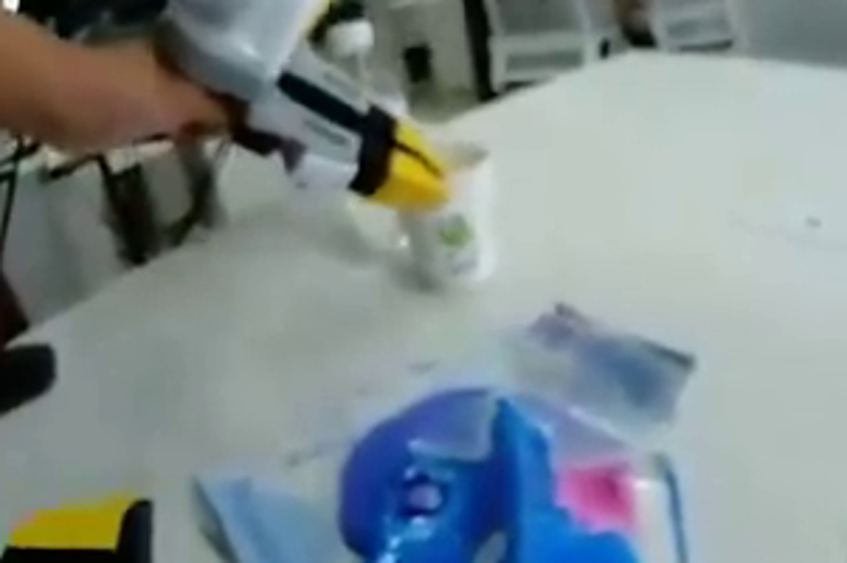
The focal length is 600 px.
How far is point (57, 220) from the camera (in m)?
1.408
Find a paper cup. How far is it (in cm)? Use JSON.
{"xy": [448, 237], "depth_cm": 37.7}
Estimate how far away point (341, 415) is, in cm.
28.5
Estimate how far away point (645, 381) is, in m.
0.264
